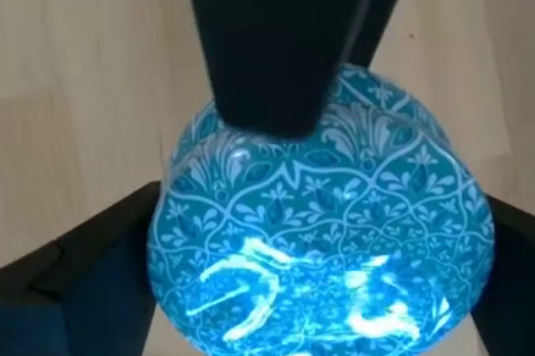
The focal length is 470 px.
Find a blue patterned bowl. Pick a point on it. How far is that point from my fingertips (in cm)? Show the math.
Where the fingertips would meet: at (313, 204), depth ≈ 10.9 cm
Blue patterned bowl: at (322, 234), depth ≈ 7.2 cm
Forward = object depth − fingertip depth = 7.2 − 10.9 = -3.7 cm
Right of the fingertips ≈ -0.2 cm
Down from the fingertips ≈ -0.2 cm
Straight-line distance = √(forward² + right² + down²) = √((-3.7)² + (-0.2)² + (-0.2)²) = 3.7 cm
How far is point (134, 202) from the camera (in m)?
0.092
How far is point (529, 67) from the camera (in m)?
0.285
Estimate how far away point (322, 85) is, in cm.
6.1
